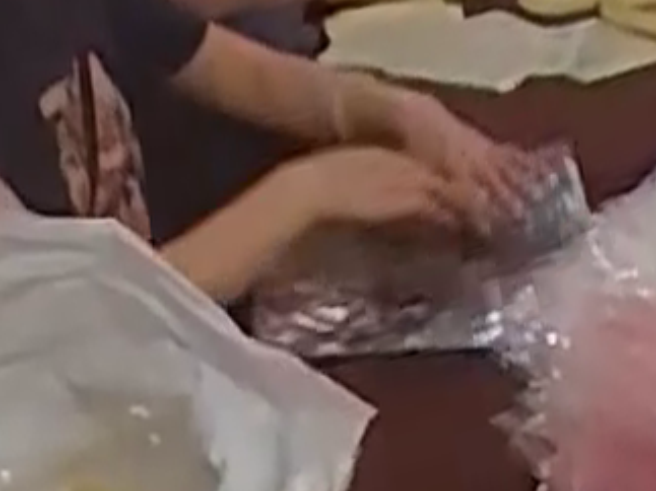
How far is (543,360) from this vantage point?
105.1 centimetres

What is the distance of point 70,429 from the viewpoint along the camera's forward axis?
1251 mm

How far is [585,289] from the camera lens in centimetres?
102.8

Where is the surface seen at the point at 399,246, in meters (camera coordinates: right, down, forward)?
(0.063, 0.001, 1.398)

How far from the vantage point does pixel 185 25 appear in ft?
5.395

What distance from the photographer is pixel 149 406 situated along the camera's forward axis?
1170mm

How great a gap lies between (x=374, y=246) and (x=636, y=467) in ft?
1.512

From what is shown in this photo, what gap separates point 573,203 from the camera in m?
1.601

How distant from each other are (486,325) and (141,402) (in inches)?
10.95

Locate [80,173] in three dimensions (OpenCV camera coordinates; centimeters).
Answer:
(-23.0, -6.7, 149.8)

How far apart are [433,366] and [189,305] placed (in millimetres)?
243

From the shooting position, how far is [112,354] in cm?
120.1

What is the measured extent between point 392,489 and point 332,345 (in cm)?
24.9

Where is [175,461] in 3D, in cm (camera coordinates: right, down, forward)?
(-11.1, 15.9, 116.2)

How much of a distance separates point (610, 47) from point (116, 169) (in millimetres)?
738

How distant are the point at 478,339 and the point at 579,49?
0.814 m

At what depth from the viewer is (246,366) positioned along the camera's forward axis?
1096 mm

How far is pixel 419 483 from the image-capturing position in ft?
3.485
